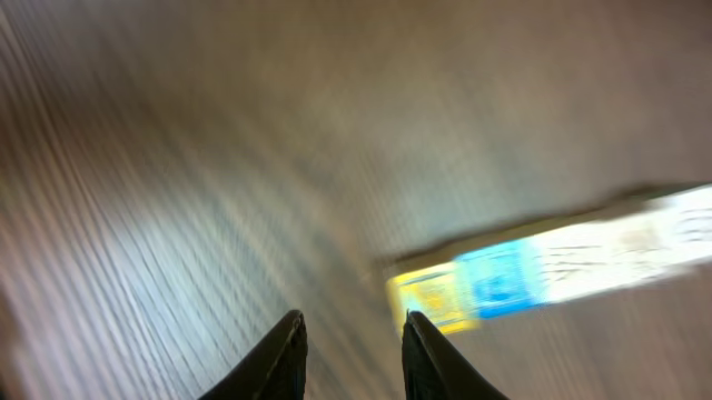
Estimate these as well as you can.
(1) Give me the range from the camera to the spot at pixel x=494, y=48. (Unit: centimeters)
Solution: That's 18 cm.
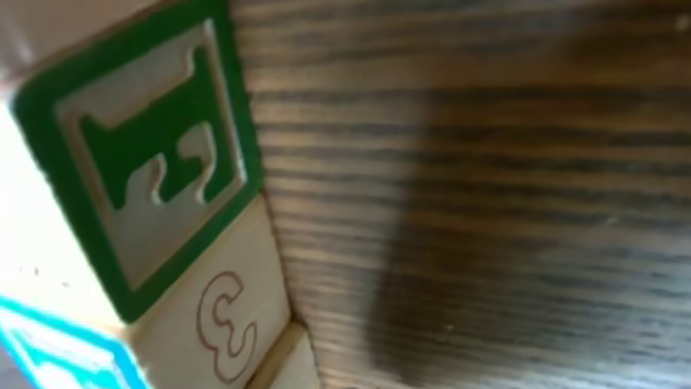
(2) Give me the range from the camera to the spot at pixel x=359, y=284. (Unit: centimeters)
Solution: That's 9 cm.
